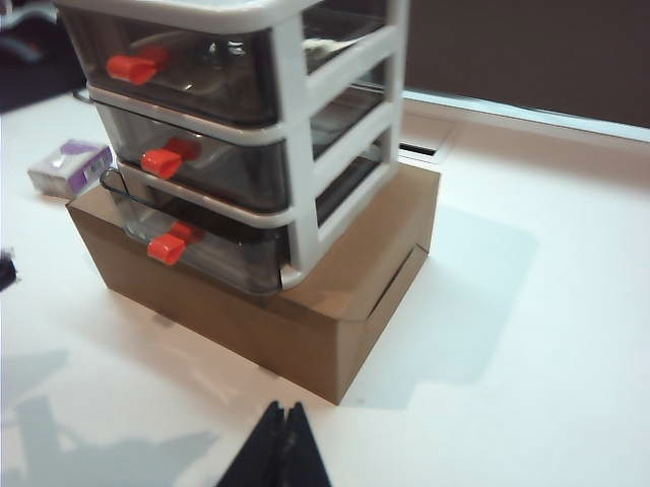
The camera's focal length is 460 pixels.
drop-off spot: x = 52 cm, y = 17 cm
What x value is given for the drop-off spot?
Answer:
The x value given for the drop-off spot is 52 cm.
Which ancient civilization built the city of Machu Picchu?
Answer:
Machu Picchu was built by the Inca civilization.
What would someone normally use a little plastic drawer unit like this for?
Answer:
It is normally used to store and organize small items.
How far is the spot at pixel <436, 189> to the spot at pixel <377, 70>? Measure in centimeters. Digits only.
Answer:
11.2
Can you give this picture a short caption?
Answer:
Mini drawers on a cardboard box
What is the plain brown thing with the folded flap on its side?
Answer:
It is a cardboard box.
